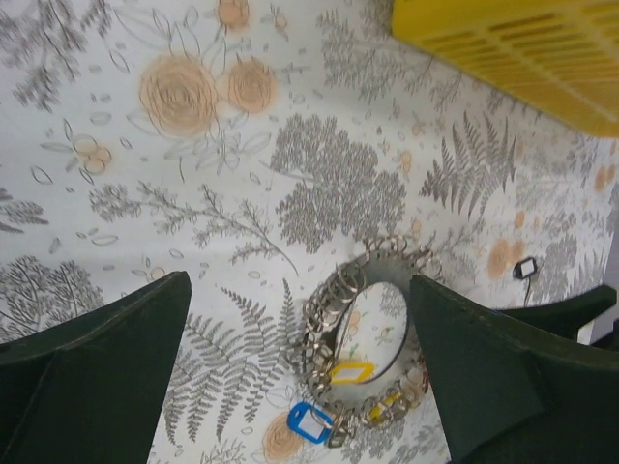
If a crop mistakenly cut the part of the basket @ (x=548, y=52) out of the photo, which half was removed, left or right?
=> right
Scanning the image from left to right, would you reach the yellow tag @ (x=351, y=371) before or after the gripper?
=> after
